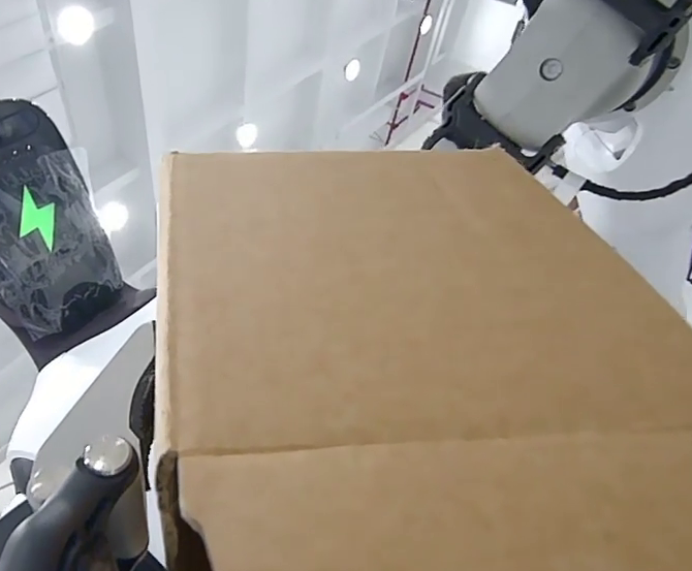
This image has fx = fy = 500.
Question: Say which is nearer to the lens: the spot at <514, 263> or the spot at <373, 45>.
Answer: The spot at <514, 263>

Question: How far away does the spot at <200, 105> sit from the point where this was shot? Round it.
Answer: 4.2 metres

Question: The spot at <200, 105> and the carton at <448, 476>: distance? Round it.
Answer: 4.6 metres

